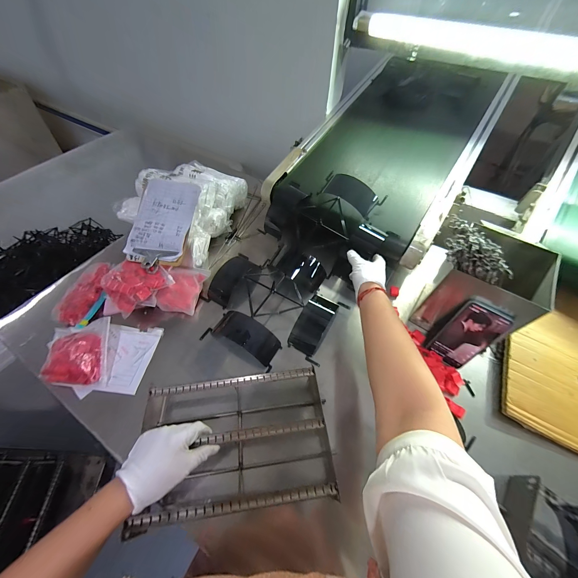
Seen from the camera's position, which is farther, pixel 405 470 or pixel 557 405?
pixel 557 405

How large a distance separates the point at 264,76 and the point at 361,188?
54.49 inches

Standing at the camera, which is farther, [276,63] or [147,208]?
[276,63]

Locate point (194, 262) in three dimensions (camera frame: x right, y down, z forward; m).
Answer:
(-0.251, -0.071, 0.651)

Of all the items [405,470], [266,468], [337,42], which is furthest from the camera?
[337,42]

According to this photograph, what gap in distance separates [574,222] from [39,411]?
5.257 ft

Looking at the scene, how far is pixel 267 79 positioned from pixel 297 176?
1269 mm

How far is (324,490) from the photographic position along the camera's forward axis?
0.36m

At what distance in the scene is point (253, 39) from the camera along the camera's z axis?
1396mm

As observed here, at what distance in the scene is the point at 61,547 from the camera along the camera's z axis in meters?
0.28

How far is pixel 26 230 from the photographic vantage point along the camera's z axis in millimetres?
1056

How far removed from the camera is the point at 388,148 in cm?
76.1

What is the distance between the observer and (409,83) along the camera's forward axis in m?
0.84

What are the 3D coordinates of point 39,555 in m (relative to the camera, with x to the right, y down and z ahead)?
(-0.278, 0.296, 0.272)

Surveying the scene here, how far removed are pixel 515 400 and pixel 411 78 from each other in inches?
39.61

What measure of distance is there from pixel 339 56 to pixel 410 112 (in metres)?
0.29

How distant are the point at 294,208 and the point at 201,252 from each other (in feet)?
0.92

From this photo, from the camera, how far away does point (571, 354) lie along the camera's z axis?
1.760ft

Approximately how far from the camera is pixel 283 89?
1.56 m

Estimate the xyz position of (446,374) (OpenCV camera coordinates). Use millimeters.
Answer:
(329, 179, 512)

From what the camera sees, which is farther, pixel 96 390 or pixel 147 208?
pixel 147 208

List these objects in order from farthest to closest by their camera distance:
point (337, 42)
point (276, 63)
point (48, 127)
point (48, 127) → point (276, 63) → point (337, 42)

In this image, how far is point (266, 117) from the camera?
5.450ft
